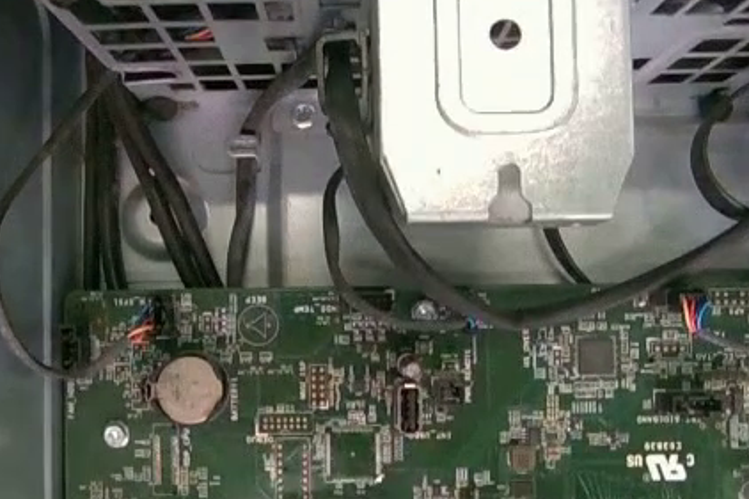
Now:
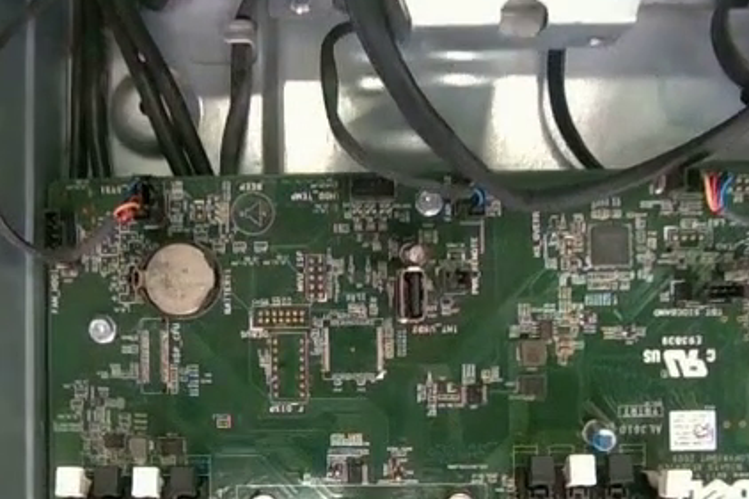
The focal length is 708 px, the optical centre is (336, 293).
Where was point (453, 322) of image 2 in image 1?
[447, 428]
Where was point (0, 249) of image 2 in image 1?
[21, 370]
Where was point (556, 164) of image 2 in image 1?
[545, 272]
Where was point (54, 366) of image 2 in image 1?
[70, 469]
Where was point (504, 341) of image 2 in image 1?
[496, 447]
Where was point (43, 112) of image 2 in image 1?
[59, 228]
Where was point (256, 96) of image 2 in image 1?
[261, 205]
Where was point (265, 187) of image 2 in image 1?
[269, 300]
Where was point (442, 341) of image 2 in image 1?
[437, 447]
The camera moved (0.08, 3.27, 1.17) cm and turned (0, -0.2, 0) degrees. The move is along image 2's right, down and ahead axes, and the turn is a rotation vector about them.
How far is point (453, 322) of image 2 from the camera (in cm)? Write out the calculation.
In image 1: (447, 428)
Lens distortion: small
Corrected for the turn = (447, 428) rotated by (0, 0.2, 0) degrees = (450, 428)
Parallax in y = 428 − 322 = 106 px
Pixels from centre = 428 − 293 = 135 px
Depth = (focal length × move down − pixels from centre × move ahead) / parallax = (708 × 3.27 − 135 × 1.17) / 106 = (2315.16 − 157.95) / 106 = 2157.21 / 106 = 20.4 cm
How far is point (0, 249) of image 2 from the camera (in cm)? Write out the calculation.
In image 1: (21, 370)
Lens distortion: small
Corrected for the turn = (21, 370) rotated by (0, 0.2, 0) degrees = (24, 370)
Parallax in y = 370 − 249 = 121 px
Pixels from centre = 370 − 293 = 77 px
Depth = (focal length × move down − pixels from centre × move ahead) / parallax = (708 × 3.27 − 77 × 1.17) / 121 = (2315.16 − 90.09) / 121 = 2225.07 / 121 = 18.4 cm
